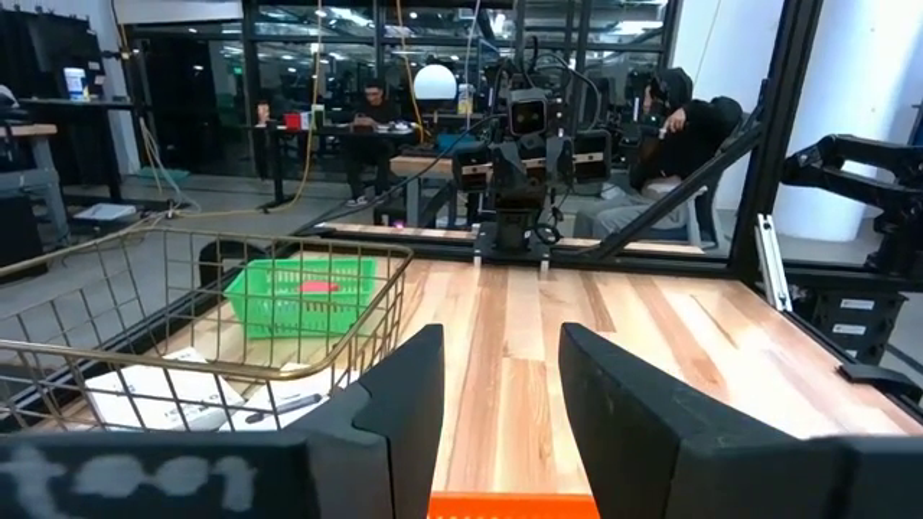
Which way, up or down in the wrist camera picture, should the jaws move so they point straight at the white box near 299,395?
Down

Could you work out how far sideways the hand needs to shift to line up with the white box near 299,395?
0.145m left

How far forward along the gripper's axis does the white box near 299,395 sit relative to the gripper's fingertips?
0.223m

